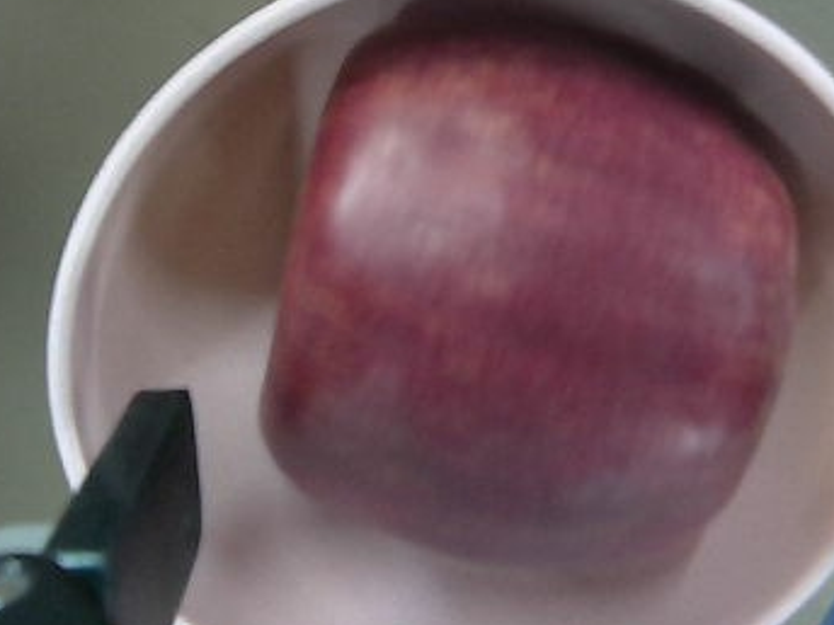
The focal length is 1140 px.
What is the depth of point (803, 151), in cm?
16.1
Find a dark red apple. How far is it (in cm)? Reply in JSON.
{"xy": [537, 318], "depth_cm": 13.8}
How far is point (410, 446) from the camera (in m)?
0.143
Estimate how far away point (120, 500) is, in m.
0.117
